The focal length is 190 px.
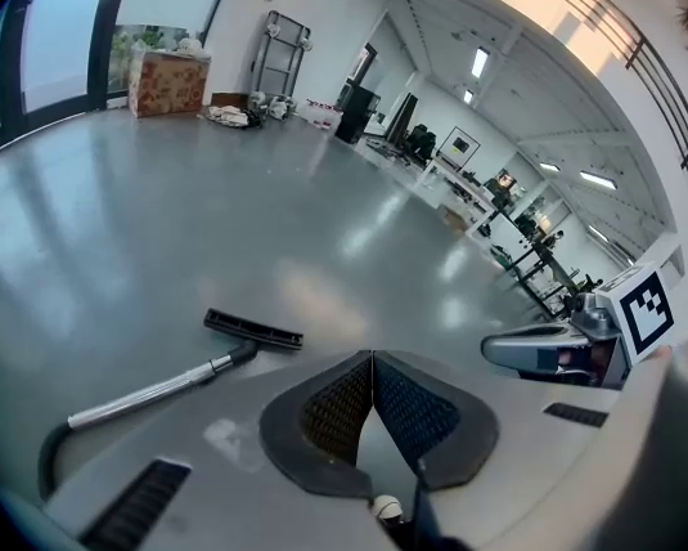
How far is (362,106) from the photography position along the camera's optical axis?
2.644 metres

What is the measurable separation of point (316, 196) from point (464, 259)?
52.07 inches

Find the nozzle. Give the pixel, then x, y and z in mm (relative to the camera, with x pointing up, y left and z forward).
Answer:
(251, 331), at (-148, 243, 489)

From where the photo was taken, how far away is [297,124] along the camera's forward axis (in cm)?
186.0

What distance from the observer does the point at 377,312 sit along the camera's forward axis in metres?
0.765

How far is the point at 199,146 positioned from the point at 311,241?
97.1 cm

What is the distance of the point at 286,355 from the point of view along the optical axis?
0.536 metres

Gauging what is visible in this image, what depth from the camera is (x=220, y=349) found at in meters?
0.468

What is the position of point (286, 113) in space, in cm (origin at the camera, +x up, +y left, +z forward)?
(180.5, 71.2, 176.4)

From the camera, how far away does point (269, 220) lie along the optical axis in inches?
31.92

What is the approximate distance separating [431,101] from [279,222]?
6.833m

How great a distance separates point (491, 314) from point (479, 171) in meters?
6.265

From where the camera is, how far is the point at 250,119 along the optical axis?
49.65 inches

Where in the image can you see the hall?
[518,225]

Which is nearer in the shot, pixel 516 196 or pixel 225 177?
pixel 225 177

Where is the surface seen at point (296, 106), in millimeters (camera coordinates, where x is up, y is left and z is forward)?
(2218, 701, 2031)

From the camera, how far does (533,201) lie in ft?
14.998

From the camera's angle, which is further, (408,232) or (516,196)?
(516,196)

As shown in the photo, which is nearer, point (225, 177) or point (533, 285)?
point (225, 177)
